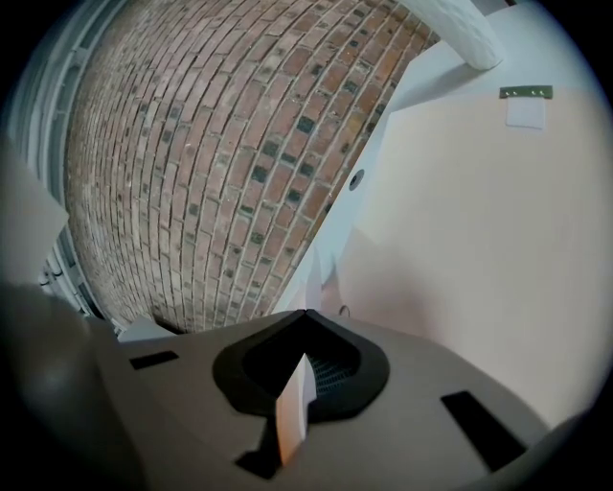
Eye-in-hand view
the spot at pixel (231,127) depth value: 32 centimeters
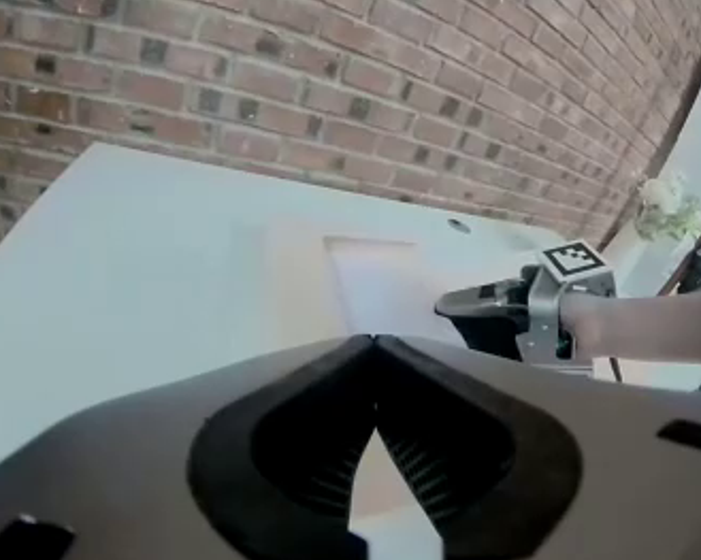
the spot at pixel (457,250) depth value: 61 centimeters
